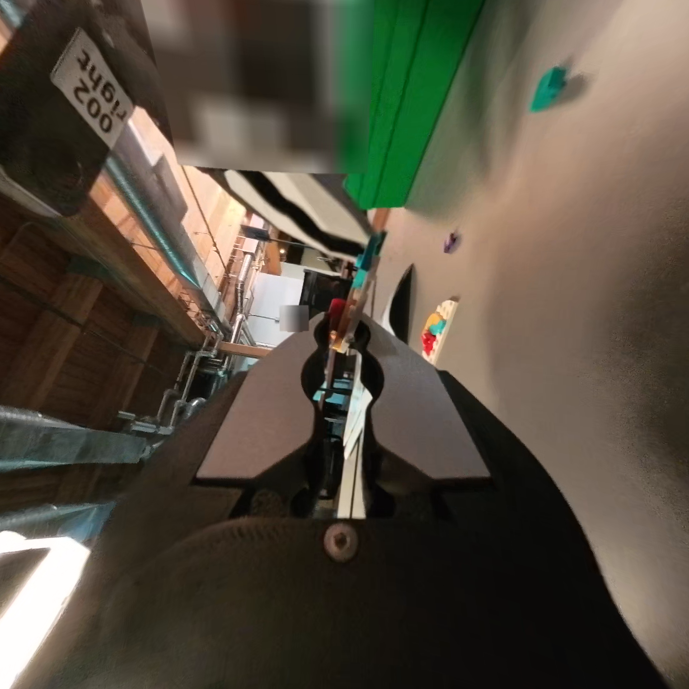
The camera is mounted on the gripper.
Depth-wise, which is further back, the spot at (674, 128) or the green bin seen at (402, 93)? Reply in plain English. In this photo, of the spot at (674, 128) and the green bin seen at (402, 93), the more distant one is the green bin seen at (402, 93).
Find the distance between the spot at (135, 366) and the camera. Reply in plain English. In camera coordinates, the spot at (135, 366) has a depth of 389.9 cm.
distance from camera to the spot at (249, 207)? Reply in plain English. The range from the camera to the spot at (249, 207) is 18.5 cm.
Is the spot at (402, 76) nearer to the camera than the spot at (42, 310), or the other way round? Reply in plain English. Measured from the camera, the closer of the spot at (42, 310) and the spot at (402, 76) is the spot at (402, 76).
